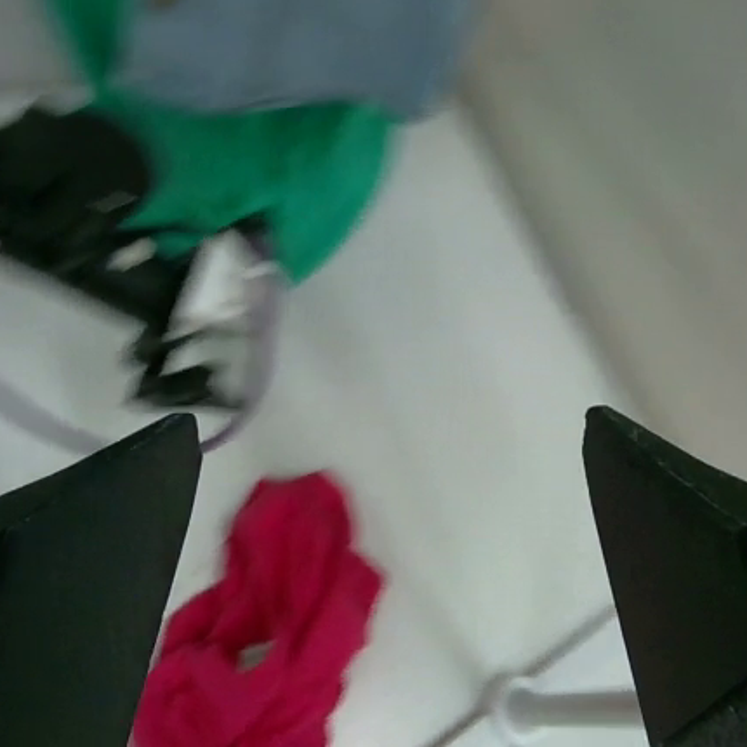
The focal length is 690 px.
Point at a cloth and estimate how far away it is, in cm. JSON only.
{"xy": [259, 650], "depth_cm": 51.0}
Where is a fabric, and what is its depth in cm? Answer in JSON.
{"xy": [301, 165], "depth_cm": 73.0}
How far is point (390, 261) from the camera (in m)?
0.766
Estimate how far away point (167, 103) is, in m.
0.518
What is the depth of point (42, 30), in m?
0.693
